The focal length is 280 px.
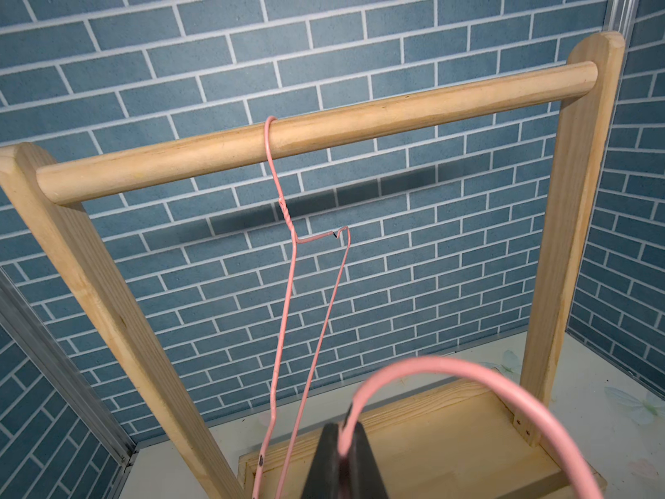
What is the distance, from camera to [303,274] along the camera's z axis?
60.7 centimetres

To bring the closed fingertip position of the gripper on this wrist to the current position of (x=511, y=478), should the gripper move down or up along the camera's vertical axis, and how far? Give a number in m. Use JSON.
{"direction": "down", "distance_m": 0.304}

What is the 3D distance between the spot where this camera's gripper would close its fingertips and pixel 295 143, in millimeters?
213

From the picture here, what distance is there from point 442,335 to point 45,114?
88.4 cm

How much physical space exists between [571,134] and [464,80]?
0.275 metres

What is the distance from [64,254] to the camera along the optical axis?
232 mm

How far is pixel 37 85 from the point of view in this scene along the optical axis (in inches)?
17.16

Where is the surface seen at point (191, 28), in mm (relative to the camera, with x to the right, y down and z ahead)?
(-207, -304, 441)

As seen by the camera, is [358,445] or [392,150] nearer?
[358,445]

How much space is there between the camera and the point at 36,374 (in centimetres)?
54.1

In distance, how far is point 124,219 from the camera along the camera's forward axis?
1.693 ft

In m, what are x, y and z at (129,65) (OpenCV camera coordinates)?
(-0.301, -0.255, 0.445)

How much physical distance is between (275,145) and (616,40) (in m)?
0.326

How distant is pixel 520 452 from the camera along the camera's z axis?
0.469m

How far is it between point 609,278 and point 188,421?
0.891m

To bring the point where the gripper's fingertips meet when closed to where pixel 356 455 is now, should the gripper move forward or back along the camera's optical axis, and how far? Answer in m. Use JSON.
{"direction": "back", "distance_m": 0.020}

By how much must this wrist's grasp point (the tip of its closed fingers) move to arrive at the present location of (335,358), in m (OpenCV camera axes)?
(0.004, 0.207, 0.608)

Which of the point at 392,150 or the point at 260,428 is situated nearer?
the point at 392,150

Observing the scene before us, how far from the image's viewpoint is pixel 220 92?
18.60 inches

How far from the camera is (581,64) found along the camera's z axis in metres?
0.275

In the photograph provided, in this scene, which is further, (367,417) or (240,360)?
(240,360)

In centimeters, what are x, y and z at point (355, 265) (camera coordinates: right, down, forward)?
(5.2, 3.6, 62.0)

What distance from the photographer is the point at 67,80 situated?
43.9cm

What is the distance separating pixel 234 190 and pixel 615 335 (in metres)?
0.923

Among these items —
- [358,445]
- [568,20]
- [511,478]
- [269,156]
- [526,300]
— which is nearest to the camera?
[358,445]

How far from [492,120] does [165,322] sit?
2.541ft

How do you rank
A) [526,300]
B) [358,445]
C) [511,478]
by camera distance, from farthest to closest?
[526,300] > [511,478] > [358,445]
